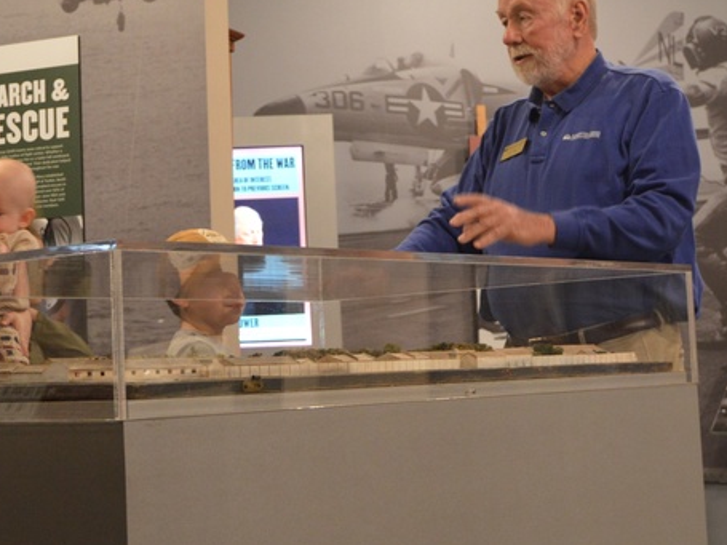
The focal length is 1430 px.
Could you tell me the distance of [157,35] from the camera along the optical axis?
5367 mm

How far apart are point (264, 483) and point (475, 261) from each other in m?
0.50

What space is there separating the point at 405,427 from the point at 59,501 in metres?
0.43

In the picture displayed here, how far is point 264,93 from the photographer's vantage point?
26.8 feet

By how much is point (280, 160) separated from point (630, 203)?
5181 mm

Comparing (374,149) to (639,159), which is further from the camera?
(374,149)

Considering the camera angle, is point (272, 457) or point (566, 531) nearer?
point (272, 457)

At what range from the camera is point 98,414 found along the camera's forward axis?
1.35 meters

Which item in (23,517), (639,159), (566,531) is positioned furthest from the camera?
(639,159)

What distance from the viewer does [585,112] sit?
2751 mm

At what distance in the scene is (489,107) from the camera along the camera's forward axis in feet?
27.3

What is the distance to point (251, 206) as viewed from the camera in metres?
7.50

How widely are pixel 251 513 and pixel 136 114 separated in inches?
162

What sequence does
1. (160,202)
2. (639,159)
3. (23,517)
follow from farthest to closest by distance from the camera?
(160,202) > (639,159) > (23,517)

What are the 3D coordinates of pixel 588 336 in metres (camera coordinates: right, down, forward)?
(0.31, 0.09, 2.04)

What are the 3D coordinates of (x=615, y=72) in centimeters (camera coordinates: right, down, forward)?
(48, -38, 276)

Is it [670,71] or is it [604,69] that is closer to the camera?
[604,69]

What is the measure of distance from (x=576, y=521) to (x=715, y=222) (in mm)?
6979

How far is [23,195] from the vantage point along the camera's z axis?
10.5 ft

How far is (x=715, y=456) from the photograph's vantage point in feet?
27.8

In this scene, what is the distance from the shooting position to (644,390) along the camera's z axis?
81.9 inches

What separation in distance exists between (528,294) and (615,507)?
312 mm

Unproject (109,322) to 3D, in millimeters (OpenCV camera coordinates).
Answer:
(-244, 48, 1356)
